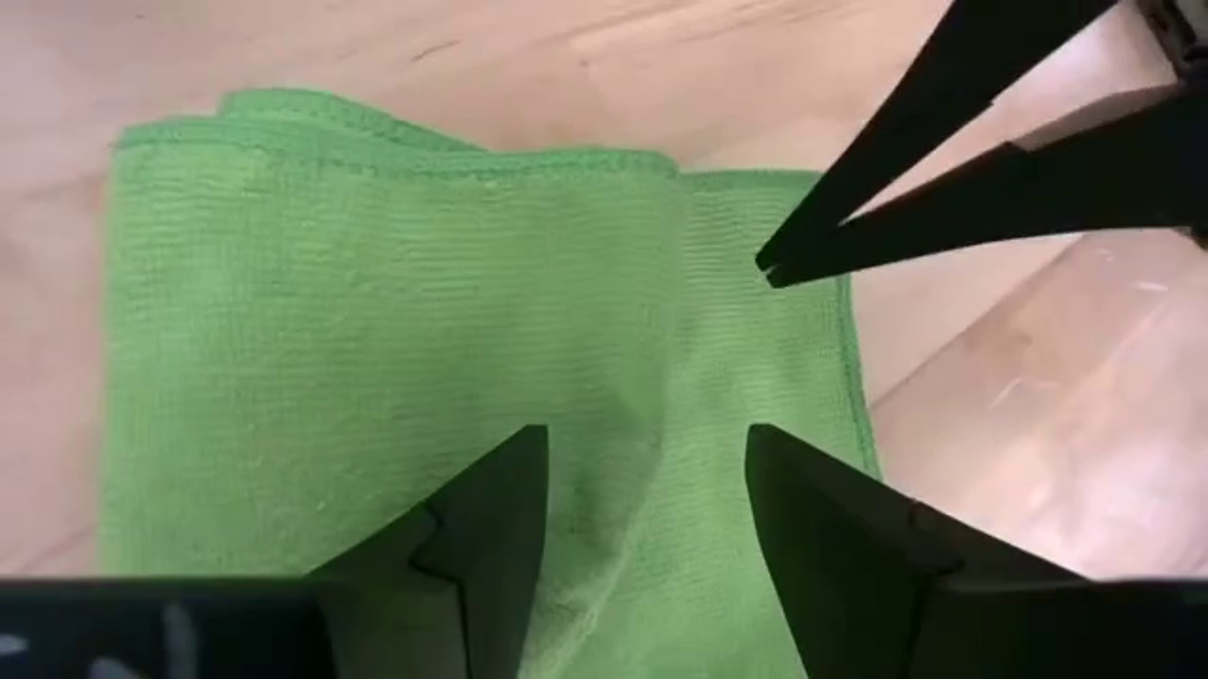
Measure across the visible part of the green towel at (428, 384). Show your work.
Physical span ≈ 18.8 cm
Edges: (108, 333), (872, 457)
Span in pixels = sqrt((872 - 108)^2 + (457 - 333)^2) = 774 px
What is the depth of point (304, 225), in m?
0.120
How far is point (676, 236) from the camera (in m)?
0.169
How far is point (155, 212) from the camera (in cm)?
11.0
